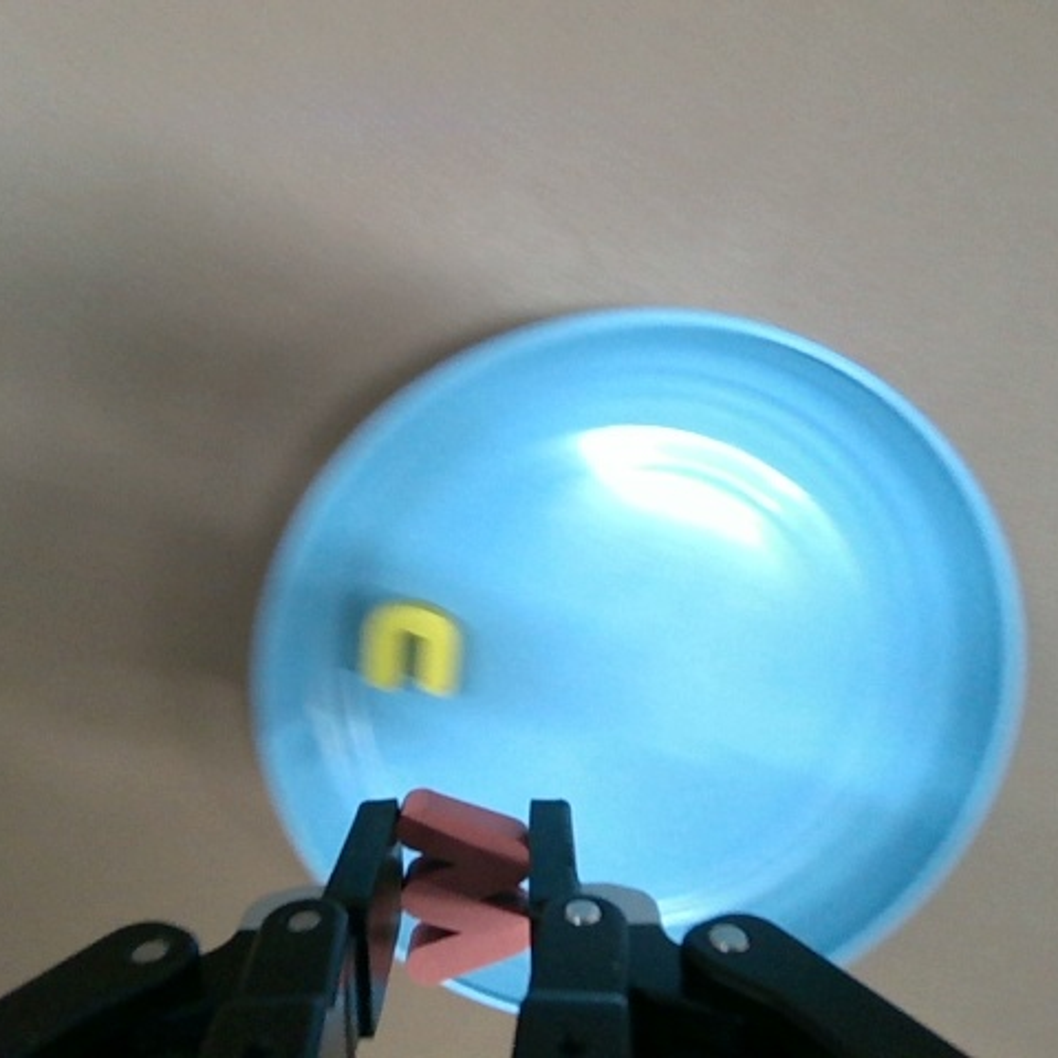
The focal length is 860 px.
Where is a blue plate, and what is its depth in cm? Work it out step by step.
Location: (644, 567)
Endpoints: (277, 556), (1021, 676)
Apparent span = √((1021 − 277)² + (676 − 556)²) = 754 px
Real span ≈ 19.2 cm
Depth = focal length × real span / apparent span = 860 × 19.2 / 754 = 21.9 cm
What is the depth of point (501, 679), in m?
0.23
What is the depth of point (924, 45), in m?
0.21
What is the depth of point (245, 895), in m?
0.25
